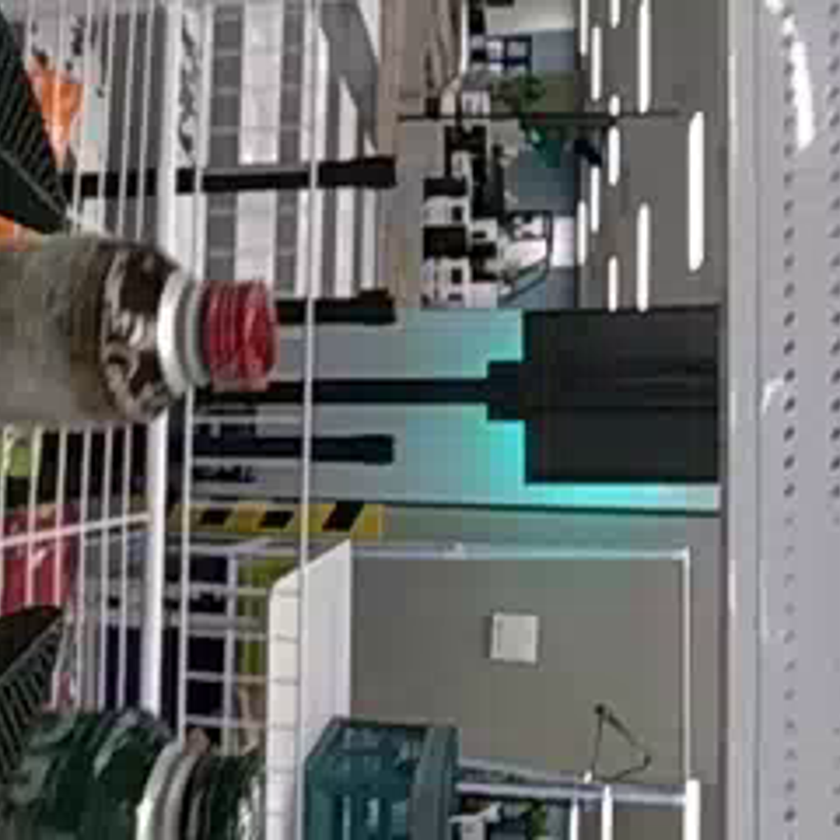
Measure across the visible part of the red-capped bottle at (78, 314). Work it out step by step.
True span ~ 6.6 cm
Opposite edges: (78, 236), (78, 425)
Apparent span = 425 - 236 = 189 px
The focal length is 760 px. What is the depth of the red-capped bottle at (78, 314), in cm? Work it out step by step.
Depth = focal length * true span / apparent span = 760 * 6.6 / 189 = 26.5 cm
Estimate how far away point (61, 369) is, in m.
0.253
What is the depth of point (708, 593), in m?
1.980
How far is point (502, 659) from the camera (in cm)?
204.7
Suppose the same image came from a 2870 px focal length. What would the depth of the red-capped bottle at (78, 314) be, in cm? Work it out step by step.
Depth = focal length * true span / apparent span = 2870 * 6.6 / 189 = 100.2 cm
